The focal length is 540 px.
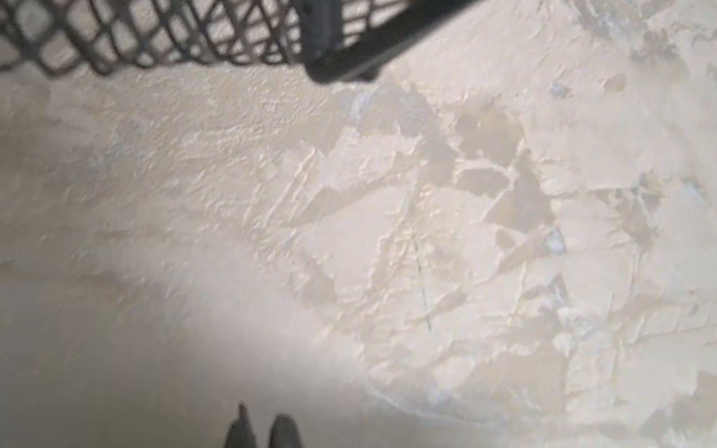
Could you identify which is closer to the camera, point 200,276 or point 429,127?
point 200,276

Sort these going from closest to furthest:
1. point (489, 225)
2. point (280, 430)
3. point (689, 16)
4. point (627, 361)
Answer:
point (280, 430) → point (489, 225) → point (627, 361) → point (689, 16)

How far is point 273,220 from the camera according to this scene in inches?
6.03

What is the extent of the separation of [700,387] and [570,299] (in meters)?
0.062

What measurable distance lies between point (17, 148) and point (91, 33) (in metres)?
0.035

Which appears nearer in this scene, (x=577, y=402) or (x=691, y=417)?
(x=577, y=402)

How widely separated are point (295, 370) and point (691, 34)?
227 millimetres

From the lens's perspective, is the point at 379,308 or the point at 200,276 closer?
the point at 200,276

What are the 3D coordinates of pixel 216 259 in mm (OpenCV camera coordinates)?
(-40, 9, 144)

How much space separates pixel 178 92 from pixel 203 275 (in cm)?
4.8

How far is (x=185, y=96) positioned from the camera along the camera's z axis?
143 mm

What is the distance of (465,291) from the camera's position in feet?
0.599

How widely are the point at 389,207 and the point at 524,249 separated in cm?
5.2

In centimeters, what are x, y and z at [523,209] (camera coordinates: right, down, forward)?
(5.4, -0.6, 19.8)

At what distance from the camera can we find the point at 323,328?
0.516 ft

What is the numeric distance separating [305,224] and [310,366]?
36 millimetres

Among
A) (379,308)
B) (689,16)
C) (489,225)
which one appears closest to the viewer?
(379,308)

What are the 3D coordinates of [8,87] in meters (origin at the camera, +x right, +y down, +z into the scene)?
(-0.089, -0.032, 0.120)

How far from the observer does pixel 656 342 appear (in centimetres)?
21.9

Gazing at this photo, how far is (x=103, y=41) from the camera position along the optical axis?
13.3cm

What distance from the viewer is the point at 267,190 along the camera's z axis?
0.501 feet

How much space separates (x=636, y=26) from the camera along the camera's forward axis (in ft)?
0.794

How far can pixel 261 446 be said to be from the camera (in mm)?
131
